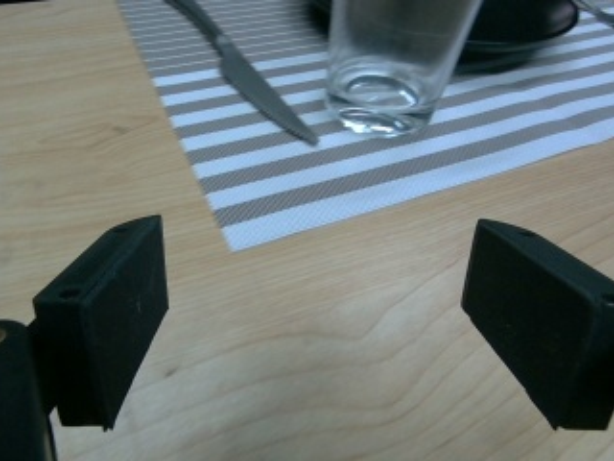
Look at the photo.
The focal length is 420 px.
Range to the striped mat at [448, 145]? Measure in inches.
9.3 in or so.

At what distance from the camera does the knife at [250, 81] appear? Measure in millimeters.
Roughly 257 mm.

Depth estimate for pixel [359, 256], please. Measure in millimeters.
Roughly 177 mm.

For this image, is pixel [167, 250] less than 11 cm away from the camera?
no

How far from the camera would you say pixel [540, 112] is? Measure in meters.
The camera is 0.268 m from pixel [540, 112].

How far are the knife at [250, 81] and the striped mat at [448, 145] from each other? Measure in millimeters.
My estimate is 124 mm.

